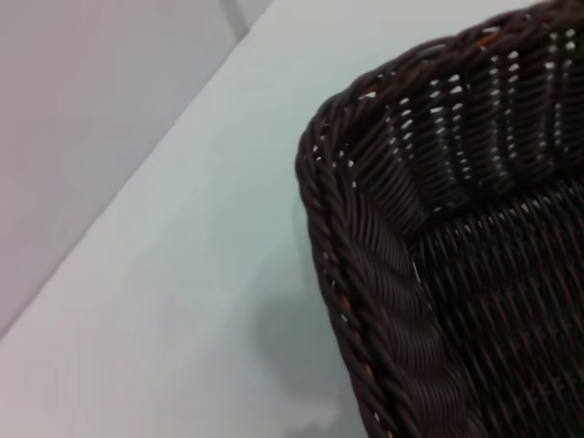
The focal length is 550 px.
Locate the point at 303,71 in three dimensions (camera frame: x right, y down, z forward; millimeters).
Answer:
(14, -118, 440)

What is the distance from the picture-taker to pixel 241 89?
448mm

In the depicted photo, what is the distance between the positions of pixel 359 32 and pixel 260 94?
0.298 feet

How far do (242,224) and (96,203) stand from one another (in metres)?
0.115

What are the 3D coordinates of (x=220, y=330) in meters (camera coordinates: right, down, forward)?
(-0.045, 0.076, 0.385)

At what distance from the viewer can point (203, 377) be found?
0.375 meters

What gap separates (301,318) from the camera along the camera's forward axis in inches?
14.70

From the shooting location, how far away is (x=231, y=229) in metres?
0.413

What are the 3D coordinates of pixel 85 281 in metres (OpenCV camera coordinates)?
(-0.152, 0.046, 0.425)

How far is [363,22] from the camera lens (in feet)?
1.443

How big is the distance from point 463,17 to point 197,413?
0.340 m

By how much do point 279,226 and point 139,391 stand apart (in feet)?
0.489

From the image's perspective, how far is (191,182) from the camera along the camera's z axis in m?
0.432

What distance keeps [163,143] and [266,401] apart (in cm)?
21.8

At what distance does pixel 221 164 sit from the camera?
43.2 cm

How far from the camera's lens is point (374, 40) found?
1.420 feet

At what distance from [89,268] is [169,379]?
0.364 feet

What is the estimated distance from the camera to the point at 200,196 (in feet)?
1.402
